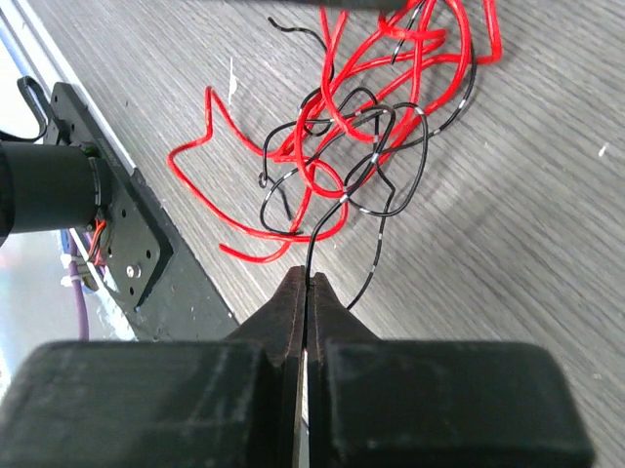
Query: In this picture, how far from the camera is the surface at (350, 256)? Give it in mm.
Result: 169 millimeters
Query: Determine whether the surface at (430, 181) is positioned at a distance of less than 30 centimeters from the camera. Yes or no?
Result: yes
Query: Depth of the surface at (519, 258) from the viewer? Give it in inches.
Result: 5.0 inches
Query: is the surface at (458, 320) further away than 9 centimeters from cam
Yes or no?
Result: yes
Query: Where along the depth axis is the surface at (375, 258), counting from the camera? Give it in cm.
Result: 16.0 centimeters
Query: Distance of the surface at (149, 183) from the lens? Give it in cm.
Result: 26.3 centimeters
